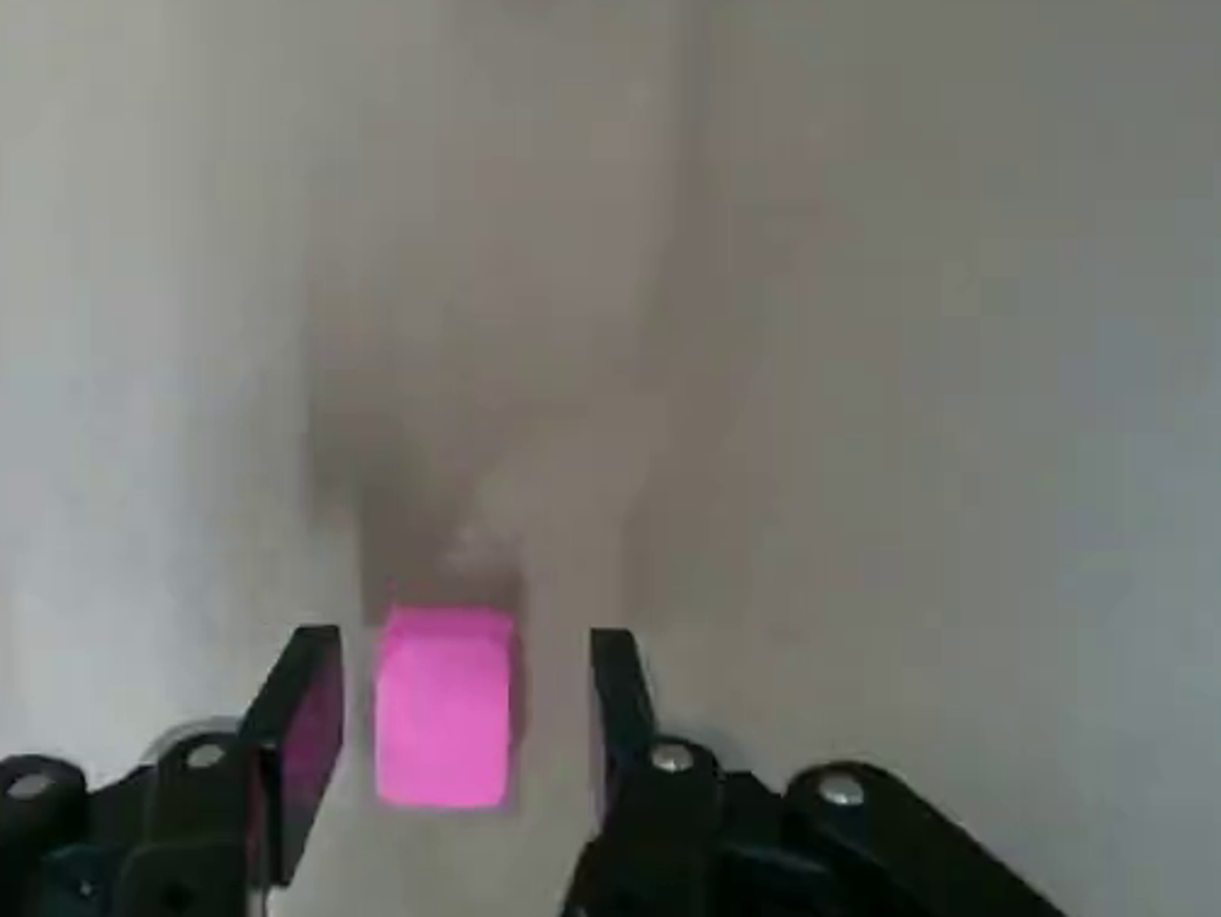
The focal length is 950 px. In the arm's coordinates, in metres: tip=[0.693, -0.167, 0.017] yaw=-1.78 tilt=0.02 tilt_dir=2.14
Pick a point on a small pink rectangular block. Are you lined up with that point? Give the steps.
Small pink rectangular block: pixel (441, 709)
Where the gripper would land: (471, 652)
Gap right in the image ≈ -0.005 m
Gap up in the image ≈ -0.010 m
Image right, in the arm's axes = (cos(yaw), sin(yaw)) = (cos(-1.78), sin(-1.78)) = (-0.208, -0.978)
Image up, in the arm's axes = (-sin(yaw), cos(yaw)) = (0.978, -0.208)
Move = gap right × image right + gap up × image up = -0.005 × (-0.208, -0.978) + (-0.010) × (0.978, -0.208) = (-0.009, 0.007) m
Goal = tip + move = (0.693, -0.167) + (-0.009, 0.007) = (0.684, -0.160) m
Length of the move = √((-0.009)² + 0.007²) = 0.011 m
Lined up (within 0.02 m)? 0.011 < 0.02, so yes
